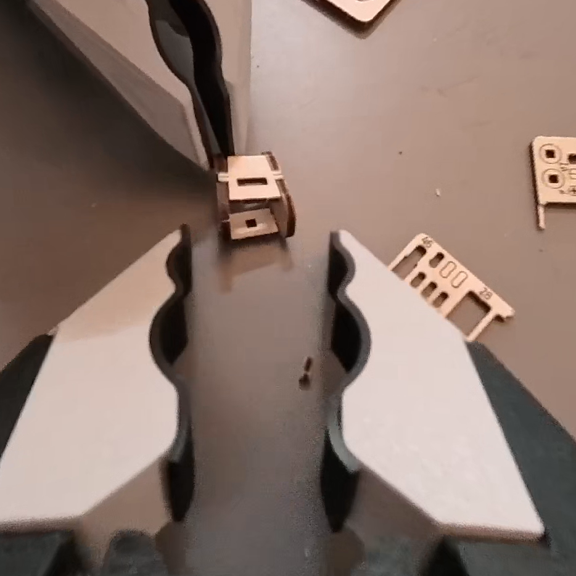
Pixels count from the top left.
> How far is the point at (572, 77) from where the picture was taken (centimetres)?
Measured from the camera, the point at (572, 77) is 18.0 centimeters away.
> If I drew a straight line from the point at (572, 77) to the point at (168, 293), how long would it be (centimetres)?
Straight-line distance, the point at (572, 77) to the point at (168, 293): 16.6 centimeters.
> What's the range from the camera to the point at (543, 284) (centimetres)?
The range from the camera to the point at (543, 284) is 16.3 centimeters.
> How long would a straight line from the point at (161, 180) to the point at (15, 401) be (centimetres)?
Straight-line distance, the point at (161, 180) to the point at (15, 401): 10.4 centimeters.
